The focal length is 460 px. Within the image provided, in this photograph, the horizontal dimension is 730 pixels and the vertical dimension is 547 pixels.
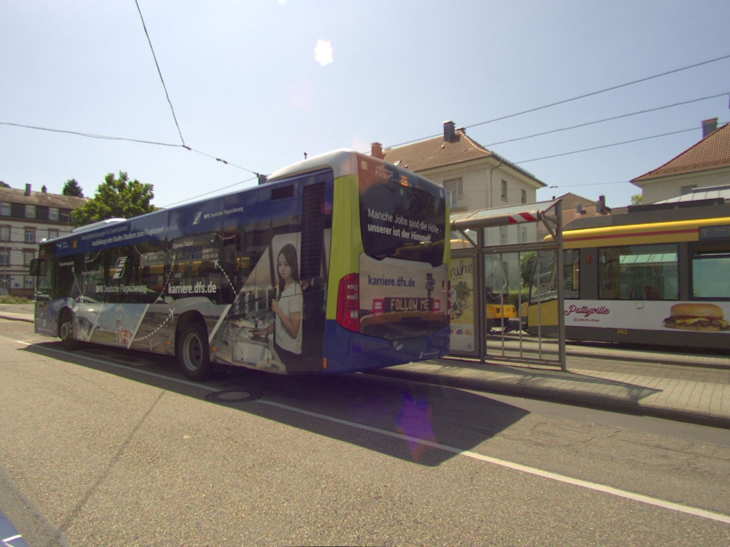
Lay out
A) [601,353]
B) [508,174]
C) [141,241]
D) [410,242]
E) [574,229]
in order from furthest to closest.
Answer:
[508,174]
[574,229]
[601,353]
[141,241]
[410,242]

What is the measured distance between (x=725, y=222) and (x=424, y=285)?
7.81 metres

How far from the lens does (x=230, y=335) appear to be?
6.47 m

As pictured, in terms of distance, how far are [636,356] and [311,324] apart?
7.66m

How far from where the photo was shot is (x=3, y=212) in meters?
61.2

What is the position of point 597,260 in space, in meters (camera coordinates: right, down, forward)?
(5.63, -0.30, 11.47)

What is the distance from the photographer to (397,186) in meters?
5.96

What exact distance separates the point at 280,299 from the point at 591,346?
985 cm

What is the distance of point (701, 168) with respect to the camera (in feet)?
115

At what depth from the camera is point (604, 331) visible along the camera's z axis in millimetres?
11348

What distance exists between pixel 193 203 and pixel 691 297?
34.3 ft

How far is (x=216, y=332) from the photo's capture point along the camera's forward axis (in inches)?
264

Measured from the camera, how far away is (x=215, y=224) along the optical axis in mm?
6892

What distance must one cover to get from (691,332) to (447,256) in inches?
269

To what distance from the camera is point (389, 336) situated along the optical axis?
222 inches

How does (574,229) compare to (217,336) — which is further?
(574,229)

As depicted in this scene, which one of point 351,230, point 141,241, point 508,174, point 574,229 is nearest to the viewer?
point 351,230

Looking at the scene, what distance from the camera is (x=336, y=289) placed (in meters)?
5.28

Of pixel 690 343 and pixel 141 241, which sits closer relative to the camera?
pixel 141 241

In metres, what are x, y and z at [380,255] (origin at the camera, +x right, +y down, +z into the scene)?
(0.19, -0.23, 5.92)

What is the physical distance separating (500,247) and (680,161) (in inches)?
1490

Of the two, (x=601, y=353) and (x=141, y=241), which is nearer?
(x=141, y=241)

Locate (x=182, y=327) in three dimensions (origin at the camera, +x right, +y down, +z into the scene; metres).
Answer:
(-3.14, 0.90, 7.63)
